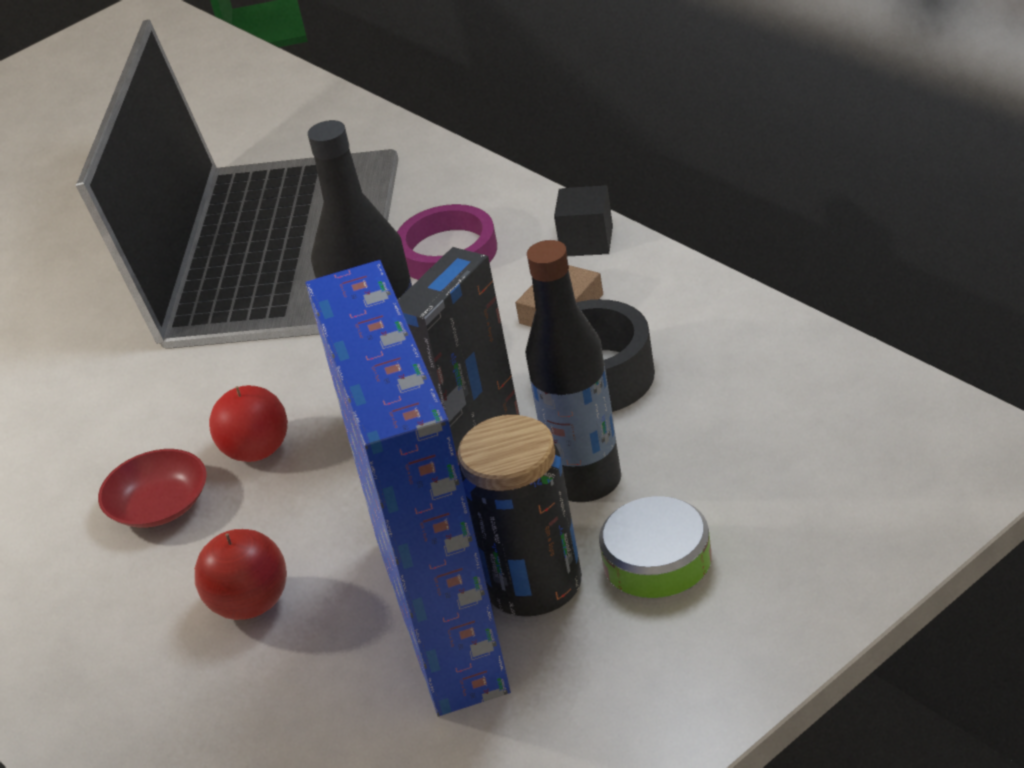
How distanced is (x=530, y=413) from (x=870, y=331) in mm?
518

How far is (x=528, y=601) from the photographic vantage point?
1.424 m

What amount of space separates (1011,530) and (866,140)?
0.528 meters

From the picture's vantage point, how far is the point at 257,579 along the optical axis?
1448 millimetres

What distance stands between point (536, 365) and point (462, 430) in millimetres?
120

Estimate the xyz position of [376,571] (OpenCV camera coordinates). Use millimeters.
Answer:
(-109, 151, 1507)

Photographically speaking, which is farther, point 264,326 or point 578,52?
point 578,52

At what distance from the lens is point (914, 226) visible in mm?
1848

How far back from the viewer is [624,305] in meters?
1.649

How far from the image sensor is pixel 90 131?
213.6 cm

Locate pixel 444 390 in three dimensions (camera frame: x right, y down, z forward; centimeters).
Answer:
(-5.4, 0.5, 150.6)

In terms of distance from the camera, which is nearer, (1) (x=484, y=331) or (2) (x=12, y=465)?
(1) (x=484, y=331)

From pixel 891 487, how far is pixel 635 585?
0.228m

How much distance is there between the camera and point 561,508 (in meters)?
1.391

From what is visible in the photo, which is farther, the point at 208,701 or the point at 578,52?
the point at 578,52

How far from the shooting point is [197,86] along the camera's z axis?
2180mm

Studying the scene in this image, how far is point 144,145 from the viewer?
1822mm
